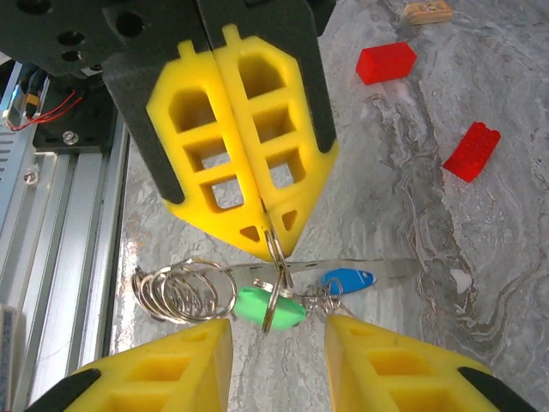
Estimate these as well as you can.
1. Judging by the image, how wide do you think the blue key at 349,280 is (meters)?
About 0.019m.
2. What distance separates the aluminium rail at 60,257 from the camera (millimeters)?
About 274mm.
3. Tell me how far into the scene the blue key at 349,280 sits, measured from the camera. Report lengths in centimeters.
About 27.5cm.
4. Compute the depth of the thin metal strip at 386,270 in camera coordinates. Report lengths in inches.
About 11.4in.
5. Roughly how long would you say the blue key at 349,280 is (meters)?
About 0.045m.
